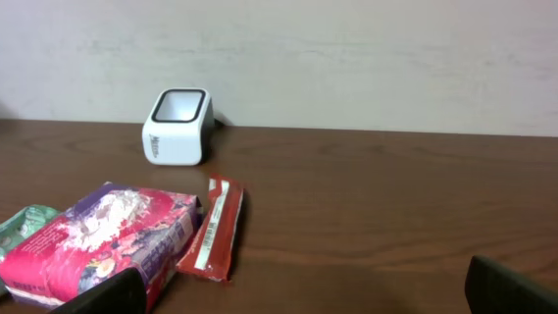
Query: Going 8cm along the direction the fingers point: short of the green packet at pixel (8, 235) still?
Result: Yes.
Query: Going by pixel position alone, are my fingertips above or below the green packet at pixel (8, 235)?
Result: In the frame, the fingertips are below the green packet at pixel (8, 235).
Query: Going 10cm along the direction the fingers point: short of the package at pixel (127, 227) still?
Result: Yes.
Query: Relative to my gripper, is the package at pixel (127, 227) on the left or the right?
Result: I'm going with left.
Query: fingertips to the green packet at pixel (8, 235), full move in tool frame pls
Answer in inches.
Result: Using the gripper's own axes, the move from the fingertips to the green packet at pixel (8, 235) is 10.4in left, 3.8in down and 6.4in forward.
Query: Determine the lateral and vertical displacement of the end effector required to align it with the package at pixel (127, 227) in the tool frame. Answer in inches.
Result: In the gripper's own frame, pointing the fingers straight at the package at pixel (127, 227) calls for a shift of 6.0in left and 3.5in down.
